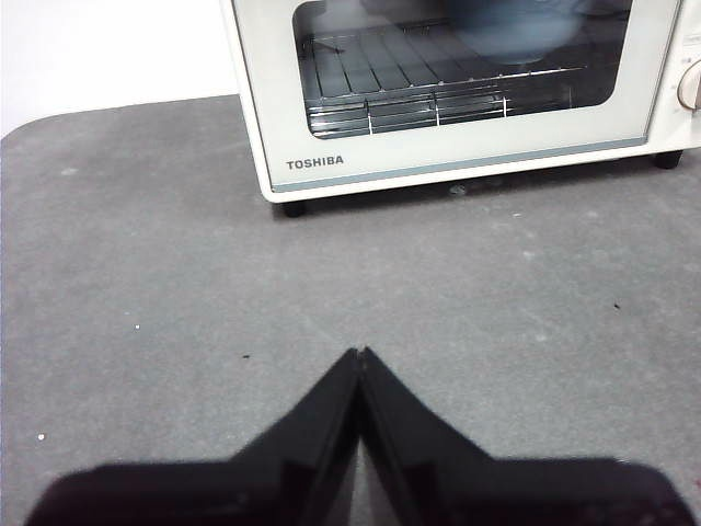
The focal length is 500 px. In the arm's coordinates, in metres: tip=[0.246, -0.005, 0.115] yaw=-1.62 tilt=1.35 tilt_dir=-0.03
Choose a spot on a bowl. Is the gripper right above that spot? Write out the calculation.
Bowl: at (515, 26)
Going straight down, the gripper lands: below the picture
Gap right in the picture ≈ 0.105 m
Gap up in the picture ≈ 0.274 m
Picture right, in the arm's axes = (cos(yaw), sin(yaw)) = (cos(-1.62), sin(-1.62)) = (-0.049, -0.999)
Picture up, in the arm's axes = (-sin(yaw), cos(yaw)) = (0.999, -0.049)
Move = gap right · picture right + gap up · picture up = 0.105 · (-0.049, -0.999) + 0.274 · (0.999, -0.049) = (0.269, -0.118) m
New position = tip + move = (0.246, -0.005) + (0.269, -0.118) = (0.515, -0.123) m
Distance to move = √(0.269² + (-0.118)²) = 0.294 m
Lined up (within 0.02 m)? 0.294 ≥ 0.02, so no
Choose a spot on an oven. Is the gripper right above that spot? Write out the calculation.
Oven: at (460, 89)
Going straight down, the gripper lands: below the picture
Gap right in the picture ≈ 0.070 m
Gap up in the picture ≈ 0.272 m
Picture right, in the arm's axes = (cos(yaw), sin(yaw)) = (cos(-1.62), sin(-1.62)) = (-0.049, -0.999)
Picture up, in the arm's axes = (-sin(yaw), cos(yaw)) = (0.999, -0.049)
Move = gap right · picture right + gap up · picture up = 0.070 · (-0.049, -0.999) + 0.272 · (0.999, -0.049) = (0.268, -0.083) m
New position = tip + move = (0.246, -0.005) + (0.268, -0.083) = (0.514, -0.088) m
Distance to move = √(0.268² + (-0.083)²) = 0.281 m
Lined up (within 0.02 m)? 0.281 ≥ 0.02, so no
